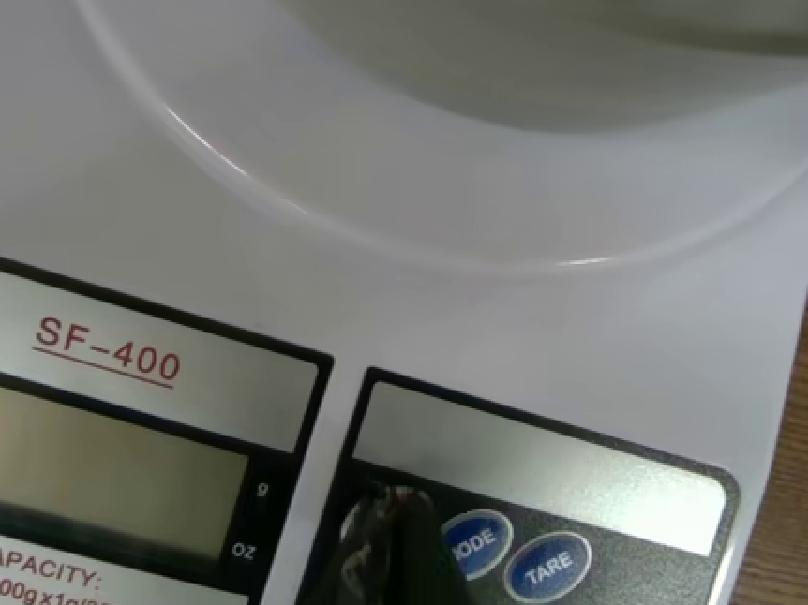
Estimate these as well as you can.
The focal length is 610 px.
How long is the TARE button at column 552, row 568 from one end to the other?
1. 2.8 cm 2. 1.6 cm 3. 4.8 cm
2. 1.6 cm
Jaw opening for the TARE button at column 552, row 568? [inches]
0.4 in.
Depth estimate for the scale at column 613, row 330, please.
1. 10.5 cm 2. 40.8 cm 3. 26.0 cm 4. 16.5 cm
1. 10.5 cm
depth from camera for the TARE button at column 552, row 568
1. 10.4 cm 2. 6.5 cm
1. 10.4 cm
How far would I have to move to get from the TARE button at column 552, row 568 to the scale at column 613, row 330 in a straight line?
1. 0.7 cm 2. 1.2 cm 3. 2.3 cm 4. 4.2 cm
4. 4.2 cm
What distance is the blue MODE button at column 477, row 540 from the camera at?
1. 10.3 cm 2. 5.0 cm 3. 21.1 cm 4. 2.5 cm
1. 10.3 cm
